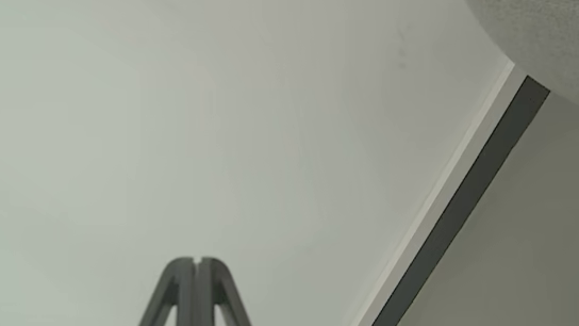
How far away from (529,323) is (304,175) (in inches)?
12.31

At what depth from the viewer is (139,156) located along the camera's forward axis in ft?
2.063

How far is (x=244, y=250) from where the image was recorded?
2.346 feet

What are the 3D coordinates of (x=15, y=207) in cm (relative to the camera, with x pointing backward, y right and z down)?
(-61.6, -34.6, 5.2)

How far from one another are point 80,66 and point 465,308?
22.63 inches

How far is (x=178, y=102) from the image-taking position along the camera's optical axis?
0.615 meters

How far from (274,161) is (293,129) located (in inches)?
1.83

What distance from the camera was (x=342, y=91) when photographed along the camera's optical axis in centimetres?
65.6

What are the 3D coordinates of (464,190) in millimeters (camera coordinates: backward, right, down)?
(-737, 229, 39)

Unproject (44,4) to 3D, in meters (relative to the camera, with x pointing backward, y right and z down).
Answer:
(-0.542, -0.258, -0.168)

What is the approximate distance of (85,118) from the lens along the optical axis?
59.6 cm

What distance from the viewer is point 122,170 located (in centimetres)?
63.1

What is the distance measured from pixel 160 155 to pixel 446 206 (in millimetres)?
387

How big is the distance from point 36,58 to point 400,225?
514 millimetres

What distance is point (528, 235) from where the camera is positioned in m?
0.671

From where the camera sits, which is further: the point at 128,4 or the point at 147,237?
the point at 147,237

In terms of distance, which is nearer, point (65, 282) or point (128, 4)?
point (128, 4)

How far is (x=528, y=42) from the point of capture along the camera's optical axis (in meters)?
0.339

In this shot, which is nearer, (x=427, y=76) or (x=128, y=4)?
(x=128, y=4)

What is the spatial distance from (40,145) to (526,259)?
597mm

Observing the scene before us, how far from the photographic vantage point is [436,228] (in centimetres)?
75.2
